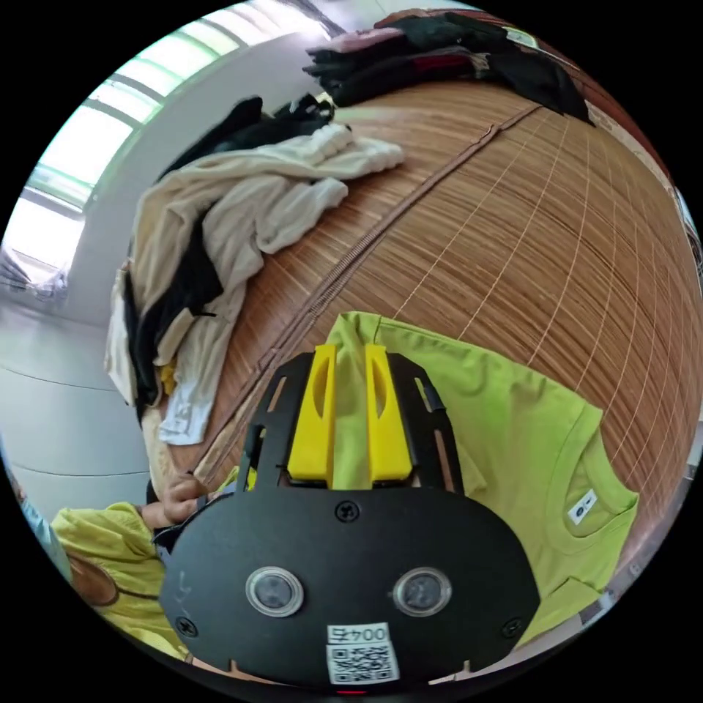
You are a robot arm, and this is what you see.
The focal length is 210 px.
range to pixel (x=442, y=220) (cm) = 19
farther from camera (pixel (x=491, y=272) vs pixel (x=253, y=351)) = pixel (x=253, y=351)
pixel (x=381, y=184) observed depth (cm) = 23
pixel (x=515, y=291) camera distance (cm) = 16
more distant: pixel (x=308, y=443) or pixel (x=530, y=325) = pixel (x=530, y=325)
